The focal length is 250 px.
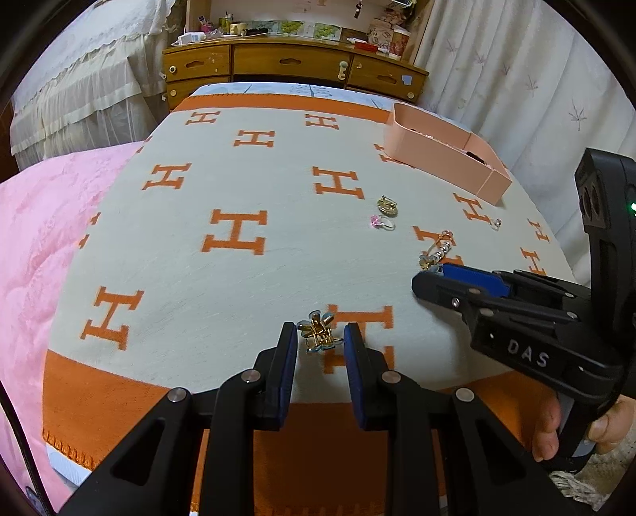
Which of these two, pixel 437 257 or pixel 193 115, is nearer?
pixel 437 257

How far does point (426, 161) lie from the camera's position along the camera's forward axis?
0.852 feet

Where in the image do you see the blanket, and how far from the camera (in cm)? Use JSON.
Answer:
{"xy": [238, 278], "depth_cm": 15.6}

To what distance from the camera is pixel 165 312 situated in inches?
5.29

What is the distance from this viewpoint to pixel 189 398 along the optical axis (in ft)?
0.203

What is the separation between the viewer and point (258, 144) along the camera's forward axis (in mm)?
245

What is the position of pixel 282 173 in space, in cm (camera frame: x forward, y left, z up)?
(22.1, 3.3, 9.2)

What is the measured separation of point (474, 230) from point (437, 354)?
6.18 inches

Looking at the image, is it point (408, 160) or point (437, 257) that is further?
point (408, 160)

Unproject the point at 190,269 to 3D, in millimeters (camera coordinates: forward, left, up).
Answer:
(154, 87, 0)

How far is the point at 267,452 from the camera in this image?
0.103m

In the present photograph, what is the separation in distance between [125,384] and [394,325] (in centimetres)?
18.0

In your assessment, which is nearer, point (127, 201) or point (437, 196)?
point (127, 201)

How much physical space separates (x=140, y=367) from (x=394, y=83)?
1.193 meters

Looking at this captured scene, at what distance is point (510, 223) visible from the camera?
25.7cm

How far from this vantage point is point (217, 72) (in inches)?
28.68

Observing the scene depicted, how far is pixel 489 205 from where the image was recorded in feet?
0.875

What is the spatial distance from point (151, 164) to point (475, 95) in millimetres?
925
